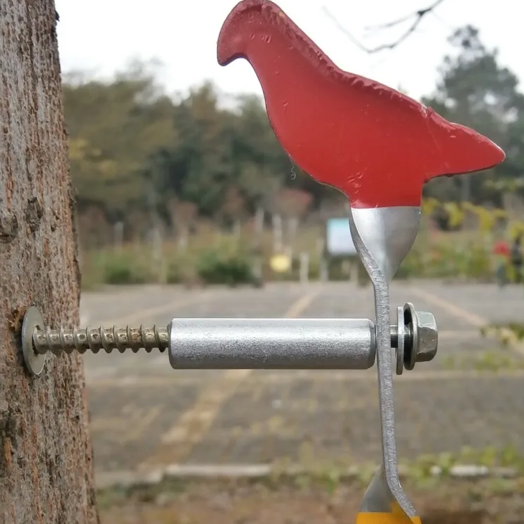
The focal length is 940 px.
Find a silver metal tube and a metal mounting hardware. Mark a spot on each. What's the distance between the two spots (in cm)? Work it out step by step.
Silver metal tube: pixel (273, 344), depth ≈ 22.7 cm
Metal mounting hardware: pixel (242, 342), depth ≈ 22.7 cm
Difference in the image plane ≈ 0.7 cm
Depth difference = 22.7 − 22.7 = 0.0 cm
Total distance = √(difference in the image plane² + depth difference²) = √(0.7² + 0.0²) = 0.7 cm
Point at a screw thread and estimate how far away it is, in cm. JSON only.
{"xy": [100, 339], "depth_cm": 23.1}
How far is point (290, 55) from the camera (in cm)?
23.3
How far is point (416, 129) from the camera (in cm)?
23.3
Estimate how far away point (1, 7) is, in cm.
21.6
